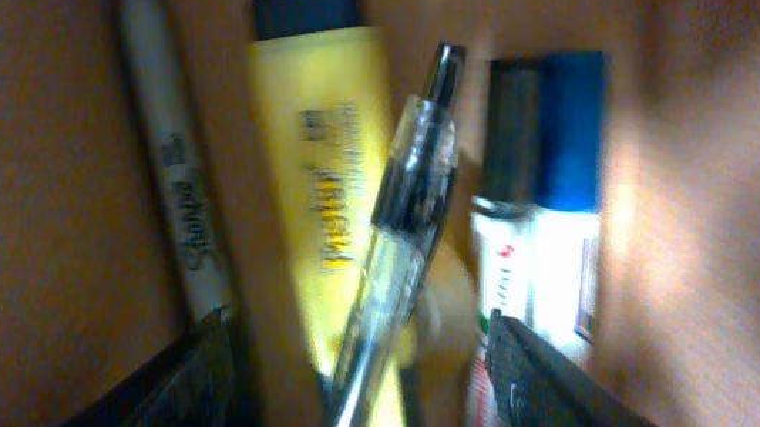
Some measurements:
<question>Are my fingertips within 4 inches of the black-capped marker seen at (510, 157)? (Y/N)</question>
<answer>Y</answer>
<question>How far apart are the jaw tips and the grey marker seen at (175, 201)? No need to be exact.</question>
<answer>About 6 centimetres straight-line.</answer>
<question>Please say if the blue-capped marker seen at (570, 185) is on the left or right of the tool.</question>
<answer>Confirmed: right.</answer>
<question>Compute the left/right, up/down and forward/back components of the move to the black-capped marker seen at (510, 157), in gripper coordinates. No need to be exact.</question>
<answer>It's 4 centimetres right, 3 centimetres up and 3 centimetres forward in the gripper's frame.</answer>
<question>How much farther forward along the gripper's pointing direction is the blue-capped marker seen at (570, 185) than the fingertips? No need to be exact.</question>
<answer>About 3 centimetres.</answer>
